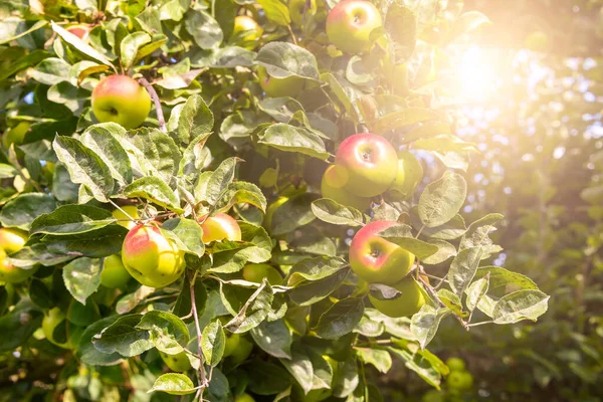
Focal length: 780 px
i need the depth for the thin twig at x=156, y=104

924 millimeters.

Depth-wise, the ripe apple at x=152, y=256 or the red apple at x=367, y=164: which comes first?

Going with the ripe apple.

What's the distance to the green leaf at x=71, y=220 from the camera position?

Maybe 809 millimeters.

Which sits closer to the camera, the spot at pixel x=321, y=104 or the spot at pixel x=290, y=144, in this frame?

It looks like the spot at pixel x=290, y=144 is nearer.

From where this photo was taken, how far away is the spot at pixel x=59, y=325?

The spot at pixel x=59, y=325 sits about 1100 millimeters away.

